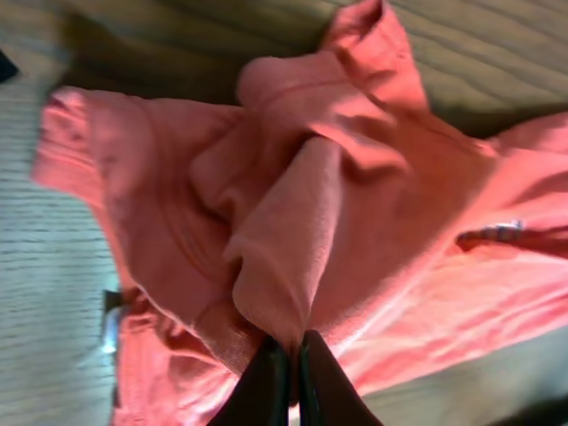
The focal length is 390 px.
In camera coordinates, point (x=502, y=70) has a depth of 10.0 inches.
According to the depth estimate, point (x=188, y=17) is 6.7 inches from the camera.
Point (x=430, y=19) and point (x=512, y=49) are 3.0 inches apart.
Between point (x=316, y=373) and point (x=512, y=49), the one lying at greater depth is point (x=512, y=49).
